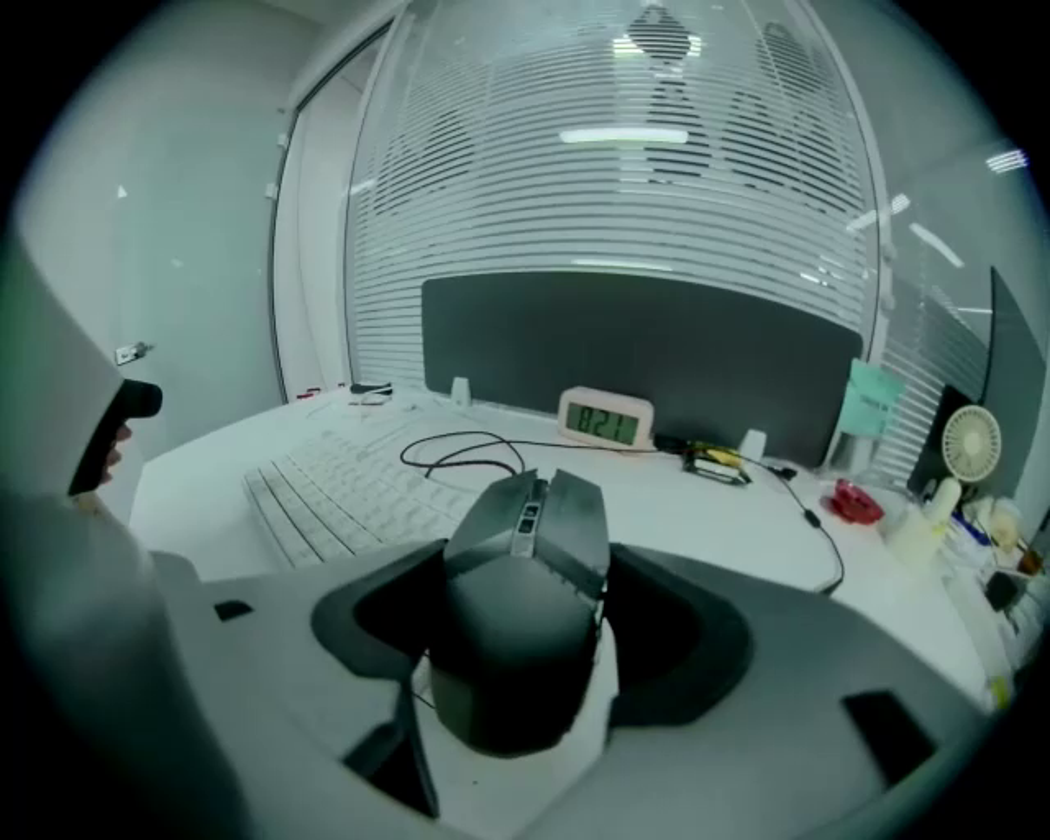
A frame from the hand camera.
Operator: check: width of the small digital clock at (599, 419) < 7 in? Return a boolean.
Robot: true
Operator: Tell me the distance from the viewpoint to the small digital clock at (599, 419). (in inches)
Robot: Estimated at 13.7 in.
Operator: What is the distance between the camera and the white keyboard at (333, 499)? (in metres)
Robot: 0.190 m.
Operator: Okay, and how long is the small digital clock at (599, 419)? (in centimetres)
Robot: I make the small digital clock at (599, 419) about 13.3 cm.
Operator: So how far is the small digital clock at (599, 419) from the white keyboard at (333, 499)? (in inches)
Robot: 13.2 in
